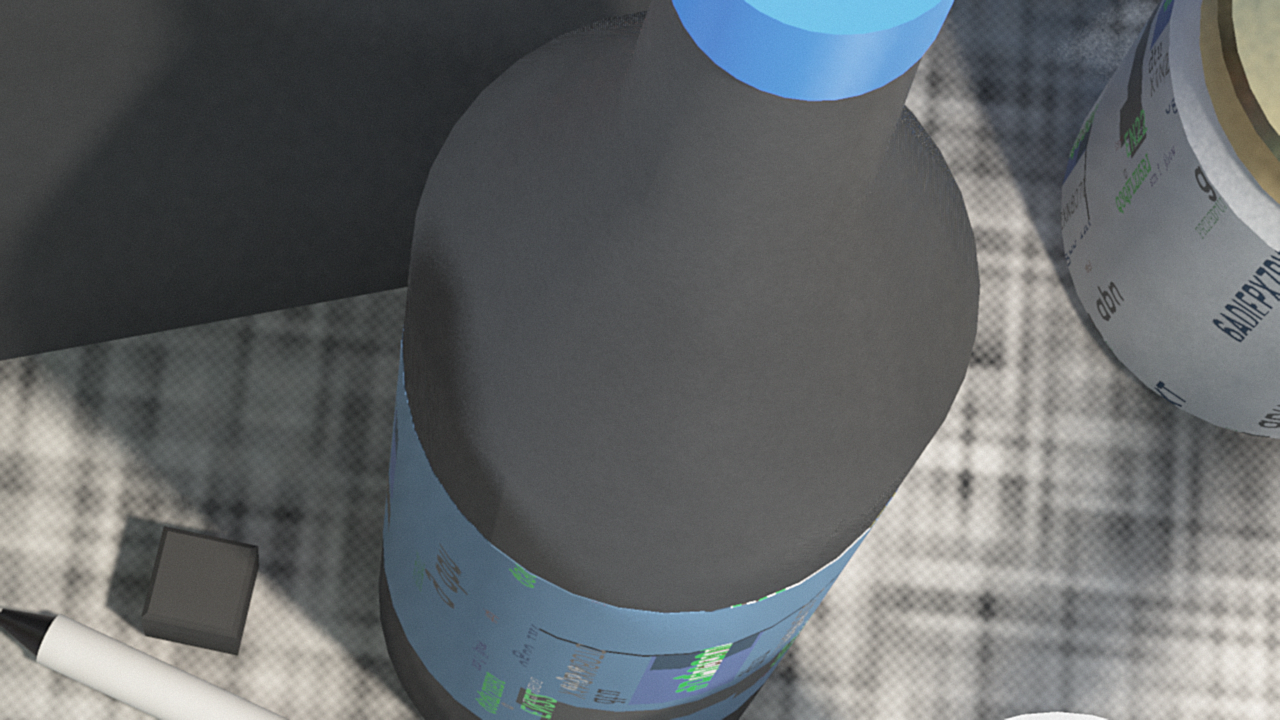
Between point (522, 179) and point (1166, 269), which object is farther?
point (1166, 269)

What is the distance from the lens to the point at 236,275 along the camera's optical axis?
583 millimetres

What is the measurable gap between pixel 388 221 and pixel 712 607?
0.507 feet

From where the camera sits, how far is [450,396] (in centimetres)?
41.1

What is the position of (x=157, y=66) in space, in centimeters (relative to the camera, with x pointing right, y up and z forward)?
(-7.3, 4.5, 48.3)

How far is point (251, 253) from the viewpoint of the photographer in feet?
1.88

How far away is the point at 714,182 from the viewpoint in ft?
1.15

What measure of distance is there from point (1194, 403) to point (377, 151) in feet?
0.56

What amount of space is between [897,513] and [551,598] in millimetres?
170

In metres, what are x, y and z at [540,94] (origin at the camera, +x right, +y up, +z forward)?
(-0.012, 0.033, 0.398)

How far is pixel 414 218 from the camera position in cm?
57.5

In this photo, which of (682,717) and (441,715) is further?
(441,715)

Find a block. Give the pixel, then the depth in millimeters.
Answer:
(200, 590), 573 millimeters

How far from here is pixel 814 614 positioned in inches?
23.67

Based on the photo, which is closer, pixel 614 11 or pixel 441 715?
pixel 614 11

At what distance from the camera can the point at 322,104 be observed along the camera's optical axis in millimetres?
513

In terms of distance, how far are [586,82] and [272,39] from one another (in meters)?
0.11

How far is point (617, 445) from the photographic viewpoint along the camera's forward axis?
0.40m
